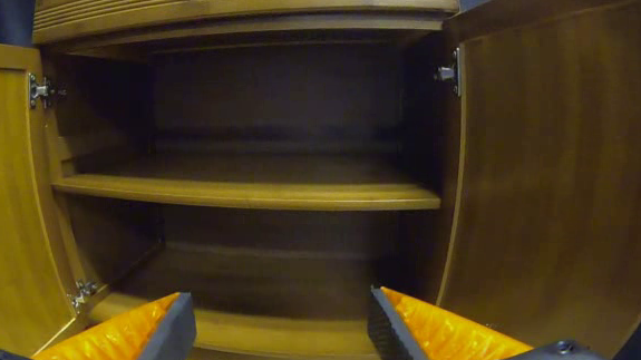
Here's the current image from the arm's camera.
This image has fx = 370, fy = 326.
viewer distance to the surface at column 495, row 161: 30 cm.
the surface at column 444, row 114-the surface at column 474, row 193 closer to camera: The surface at column 474, row 193.
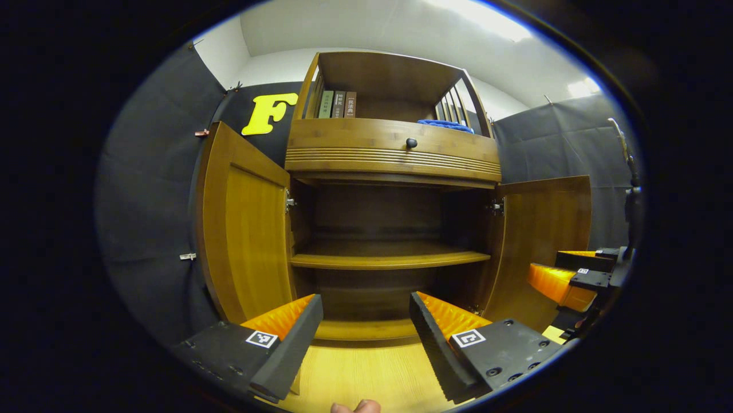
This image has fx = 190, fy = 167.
viewer distance to the surface at column 460, row 217: 63 cm.
the surface at column 271, row 89-the bare shelf located at column 389, row 259 closer to camera: The bare shelf located at column 389, row 259.
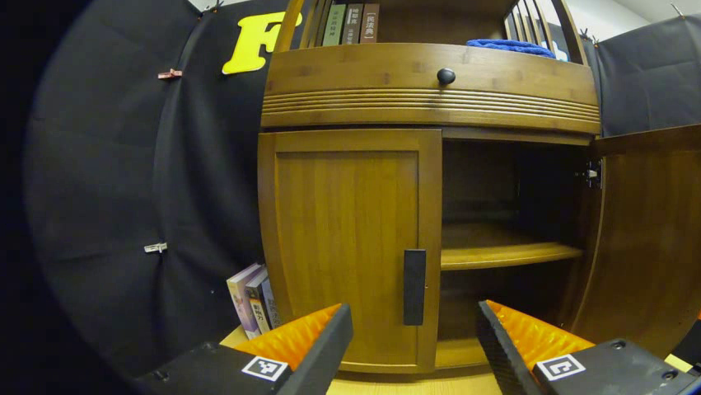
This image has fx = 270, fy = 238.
viewer distance to the shoe cabinet located at column 432, row 95: 34 cm.
the surface at column 396, row 378-the surface at column 486, row 138 closer to camera: The surface at column 486, row 138.
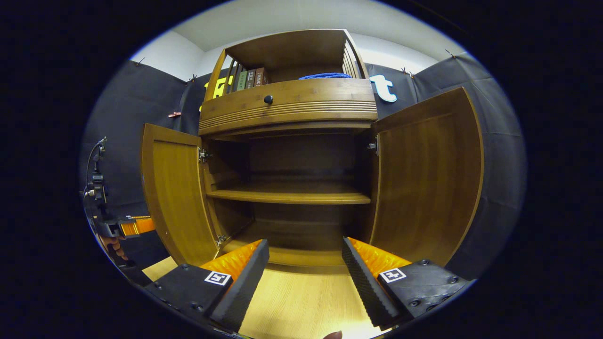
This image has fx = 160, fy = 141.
viewer distance to the surface at column 262, row 108: 36 cm.
the surface at column 305, row 218-the surface at column 313, row 129 closer to camera: The surface at column 313, row 129.
